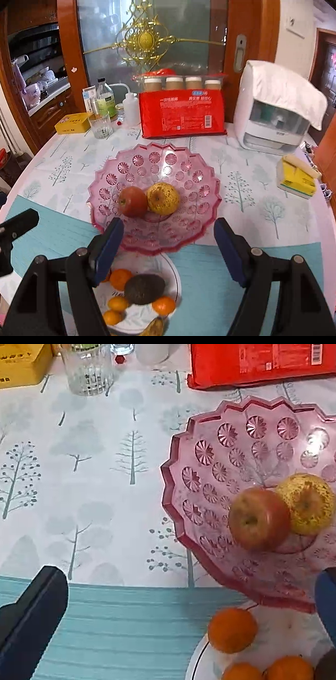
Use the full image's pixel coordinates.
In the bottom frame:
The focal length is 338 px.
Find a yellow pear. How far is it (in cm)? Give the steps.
Pixel: (308, 504)
Edge pixels: (297, 474), (320, 532)
Size in the image = sqrt((320 - 297)**2 + (532 - 474)**2) = 62 px
True size ~ 6.7 cm
Distance from the camera = focal length * true size / size in the image = 338 * 6.7 / 62 = 36.5 cm
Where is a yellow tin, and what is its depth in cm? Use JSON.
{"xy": [3, 362], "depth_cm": 50.4}
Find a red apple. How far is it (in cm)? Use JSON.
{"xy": [258, 519], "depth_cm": 31.5}
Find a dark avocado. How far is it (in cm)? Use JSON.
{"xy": [332, 678], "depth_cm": 22.0}
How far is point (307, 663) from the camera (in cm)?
25.5
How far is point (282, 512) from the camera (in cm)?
31.7
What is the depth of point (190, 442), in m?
0.38
